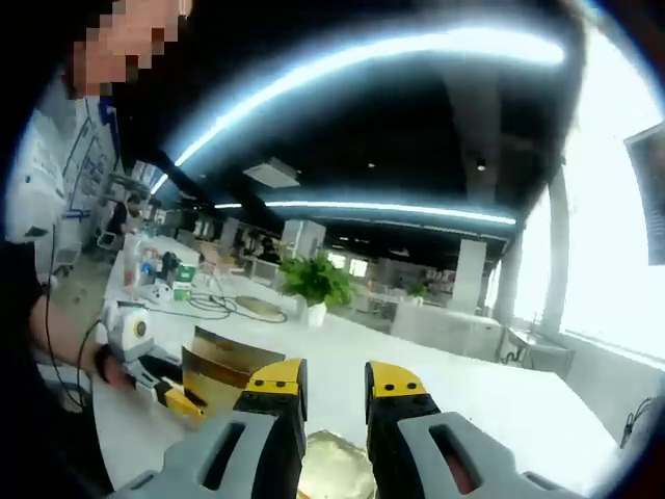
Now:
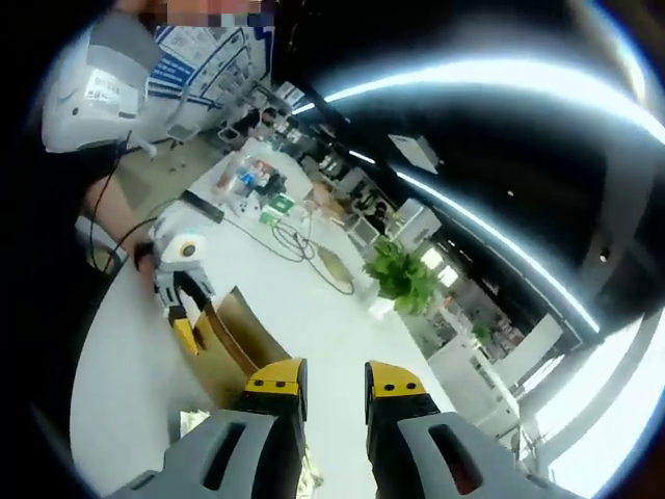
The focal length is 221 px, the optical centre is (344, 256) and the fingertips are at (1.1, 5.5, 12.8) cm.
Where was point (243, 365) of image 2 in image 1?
[238, 381]
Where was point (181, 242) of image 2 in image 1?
[132, 320]
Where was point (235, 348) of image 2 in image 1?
[225, 371]
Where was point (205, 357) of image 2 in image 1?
[210, 412]
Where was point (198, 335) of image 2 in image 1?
[192, 395]
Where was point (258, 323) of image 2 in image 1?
[232, 344]
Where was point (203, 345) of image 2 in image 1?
[201, 402]
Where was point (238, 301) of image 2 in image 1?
[206, 339]
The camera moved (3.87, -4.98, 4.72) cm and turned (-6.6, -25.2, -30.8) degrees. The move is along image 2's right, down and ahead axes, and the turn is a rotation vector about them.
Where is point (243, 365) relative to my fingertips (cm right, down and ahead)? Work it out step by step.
Same point in image 1: (238, 381)
Lens distortion: too large to triangulate
Depth by eye: about 19.4 cm
Right of the camera: about -10.6 cm
Down from the camera: about 11.5 cm
Offset = (right, down, depth) - fingertips = (-10.6, 11.5, 19.4) - (1.1, 5.5, 12.8) = (-11.7, 6.0, 6.6) cm
Between the fingers? no
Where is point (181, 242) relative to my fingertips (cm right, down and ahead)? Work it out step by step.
Same point in image 1: (132, 320)
Lens distortion: too large to triangulate
Depth by eye: about 23.8 cm
Right of the camera: about -22.0 cm
Down from the camera: about -1.8 cm
Offset = (right, down, depth) - fingertips = (-22.0, -1.8, 23.8) - (1.1, 5.5, 12.8) = (-23.1, -7.3, 11.0) cm
Between the fingers? no
